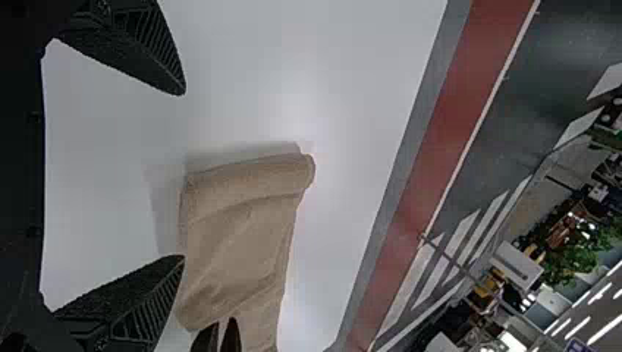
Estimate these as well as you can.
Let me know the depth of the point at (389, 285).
About 374.6 centimeters from the camera.
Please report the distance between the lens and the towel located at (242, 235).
Maybe 42.2 centimeters.
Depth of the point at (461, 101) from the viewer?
243.0 centimeters.
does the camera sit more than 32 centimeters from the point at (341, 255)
Yes
